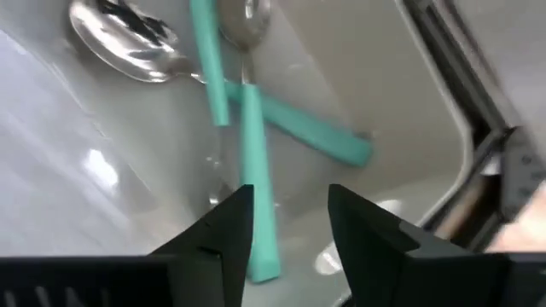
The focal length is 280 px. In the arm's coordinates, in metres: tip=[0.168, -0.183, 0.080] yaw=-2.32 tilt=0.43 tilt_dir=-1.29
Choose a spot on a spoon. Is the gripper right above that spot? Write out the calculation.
Spoon: at (245, 14)
Going straight down, the gripper lands at: (269, 185)
Offset right in the image: about -0.015 m
Offset up in the image: about 0.100 m
Image right, in the arm's axes = (cos(yaw), sin(yaw)) = (cos(-2.32), sin(-2.32)) = (-0.681, -0.732)
Image up, in the arm's axes = (-sin(yaw), cos(yaw)) = (0.732, -0.681)
Move = offset right * image right + offset up * image up = -0.015 * (-0.681, -0.732) + 0.100 * (0.732, -0.681) = (0.083, -0.057) m
Target = tip + move = (0.168, -0.183) + (0.083, -0.057) = (0.251, -0.240) m
Distance to move = sqrt(0.083^2 + (-0.057)^2) = 0.101 m
Lined up (within 0.02 m)? 0.101 >= 0.02, so no
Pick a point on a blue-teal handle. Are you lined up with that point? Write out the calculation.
Blue-teal handle: at (264, 263)
Going straight down, the gripper lands at: (269, 185)
Offset right in the image: about -0.006 m
Offset up in the image: about -0.039 m
Image right, in the arm's axes = (cos(yaw), sin(yaw)) = (cos(-2.32), sin(-2.32)) = (-0.681, -0.732)
Image up, in the arm's axes = (-sin(yaw), cos(yaw)) = (0.732, -0.681)
Move = offset right * image right + offset up * image up = -0.006 * (-0.681, -0.732) + (-0.039) * (0.732, -0.681) = (-0.024, 0.031) m
Target = tip + move = (0.168, -0.183) + (-0.024, 0.031) = (0.144, -0.152) m
Distance to move = sqrt((-0.024)^2 + 0.031^2) = 0.039 m
Lined up (within 0.02 m)? 0.039 >= 0.02, so no
